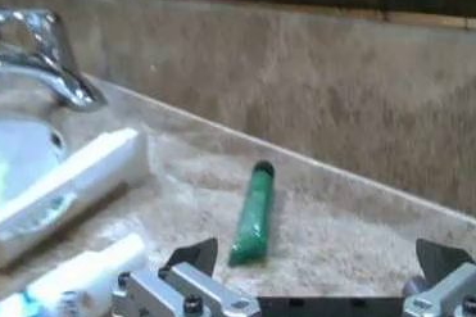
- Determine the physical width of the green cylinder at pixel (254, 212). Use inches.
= 1.1
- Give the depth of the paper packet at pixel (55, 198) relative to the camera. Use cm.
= 38.2
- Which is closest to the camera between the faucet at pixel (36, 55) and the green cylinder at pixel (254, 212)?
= green cylinder
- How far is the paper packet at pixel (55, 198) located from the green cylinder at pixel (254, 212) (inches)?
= 7.3
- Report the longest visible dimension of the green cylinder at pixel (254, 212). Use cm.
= 9.2
